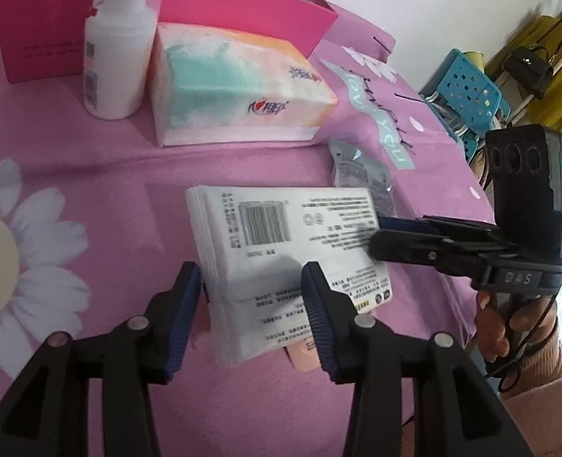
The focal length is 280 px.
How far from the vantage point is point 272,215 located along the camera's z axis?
129 millimetres

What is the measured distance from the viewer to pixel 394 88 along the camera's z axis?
40.9cm

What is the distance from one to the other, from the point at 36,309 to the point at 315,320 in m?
0.126

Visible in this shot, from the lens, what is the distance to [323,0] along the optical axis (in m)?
0.201

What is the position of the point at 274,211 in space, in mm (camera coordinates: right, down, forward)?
(-3, -8, 130)

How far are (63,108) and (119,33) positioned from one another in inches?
2.95

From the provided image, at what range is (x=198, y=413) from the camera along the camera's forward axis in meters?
0.108

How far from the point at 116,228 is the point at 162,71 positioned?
9.3cm

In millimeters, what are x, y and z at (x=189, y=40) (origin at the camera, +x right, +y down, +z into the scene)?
(-54, -114, 134)

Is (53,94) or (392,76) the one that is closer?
(53,94)

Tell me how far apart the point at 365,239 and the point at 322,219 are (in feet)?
0.116

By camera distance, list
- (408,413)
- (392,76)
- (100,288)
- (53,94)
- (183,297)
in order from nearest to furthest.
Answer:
(183,297) < (100,288) < (53,94) < (408,413) < (392,76)

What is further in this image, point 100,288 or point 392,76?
point 392,76

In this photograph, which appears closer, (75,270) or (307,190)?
(75,270)

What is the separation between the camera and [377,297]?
16.2cm

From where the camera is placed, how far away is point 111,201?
13.1cm

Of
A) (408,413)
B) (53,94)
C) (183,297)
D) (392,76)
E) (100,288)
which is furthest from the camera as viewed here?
(392,76)

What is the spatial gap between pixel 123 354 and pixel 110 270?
0.071 meters

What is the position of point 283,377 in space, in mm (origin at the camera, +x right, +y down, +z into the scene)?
(3, 81, 136)

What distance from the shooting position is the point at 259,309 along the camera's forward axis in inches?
4.60

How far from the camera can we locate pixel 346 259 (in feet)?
0.497

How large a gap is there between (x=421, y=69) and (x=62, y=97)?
2.883 ft

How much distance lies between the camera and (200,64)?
0.423 feet
